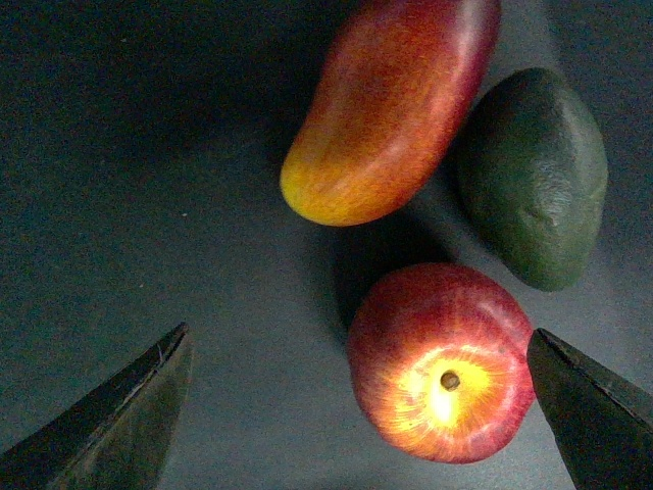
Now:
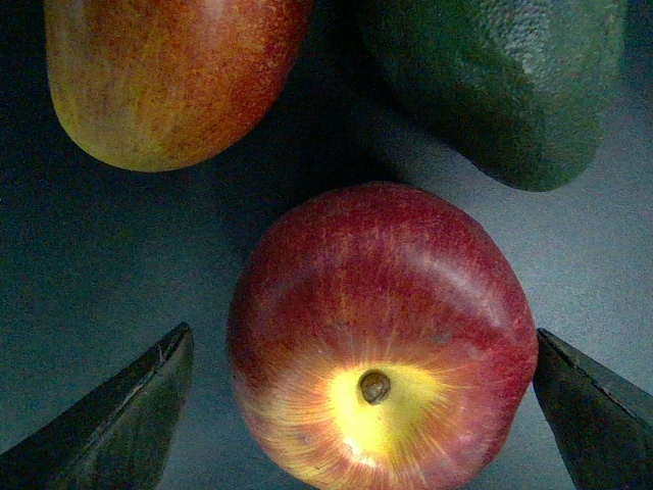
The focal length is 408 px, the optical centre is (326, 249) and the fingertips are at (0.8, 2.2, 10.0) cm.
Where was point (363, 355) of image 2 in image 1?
[460, 353]
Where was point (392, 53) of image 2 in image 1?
[482, 195]
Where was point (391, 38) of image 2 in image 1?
[484, 188]
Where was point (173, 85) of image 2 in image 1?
[375, 184]
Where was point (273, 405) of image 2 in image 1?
[399, 375]
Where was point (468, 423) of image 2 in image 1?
[503, 410]
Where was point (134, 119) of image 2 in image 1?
[344, 196]
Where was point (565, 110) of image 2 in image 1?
[569, 248]
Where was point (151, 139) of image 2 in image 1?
[345, 207]
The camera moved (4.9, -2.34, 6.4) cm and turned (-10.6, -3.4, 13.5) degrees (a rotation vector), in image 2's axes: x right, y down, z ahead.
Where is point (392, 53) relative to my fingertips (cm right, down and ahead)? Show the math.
In image 1: (482, 195)
Lens distortion: small
Without the rotation = (482, 195) rotated by (10.6, 3.4, -13.5) degrees = (492, 72)
Parallax in x = 492 − 392 = 100 px
Pixels from centre = 492 − 326 = 166 px
Depth = (focal length × move right − pixels from centre × move ahead) / parallax = (408 × 4.9 − 166 × 6.4) / 100 = (1999.2 − 1062.4) / 100 = 936.8 / 100 = 9.4 cm
Right of the camera = (x − centre x) × depth / focal length = (392 − 326) × 9.4 / 408 = 1.5 cm
Down from the camera = (y − centre y) × depth / focal length = (53 − 249) × 9.4 / 408 = -4.5 cm
Offset = (right, down, depth) − fingertips = (1.5, -4.5, 9.4) − (0.8, 2.2, 10.0) = (0.7, -6.7, -0.6) cm
Between the fingers? no
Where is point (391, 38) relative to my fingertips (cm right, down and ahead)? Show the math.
In image 1: (484, 188)
Lens distortion: small
Without the rotation = (484, 188) rotated by (10.6, 3.4, -13.5) degrees = (493, 64)
Parallax in x = 493 − 391 = 102 px
Pixels from centre = 493 − 326 = 167 px
Depth = (focal length × move right − pixels from centre × move ahead) / parallax = (408 × 4.9 − 167 × 6.4) / 102 = (1999.2 − 1068.8) / 102 = 930.4 / 102 = 9.1 cm
Right of the camera = (x − centre x) × depth / focal length = (391 − 326) × 9.1 / 408 = 1.4 cm
Down from the camera = (y − centre y) × depth / focal length = (38 − 249) × 9.1 / 408 = -4.7 cm
Offset = (right, down, depth) − fingertips = (1.4, -4.7, 9.1) − (0.8, 2.2, 10.0) = (0.6, -6.9, -0.9) cm
Between the fingers? no
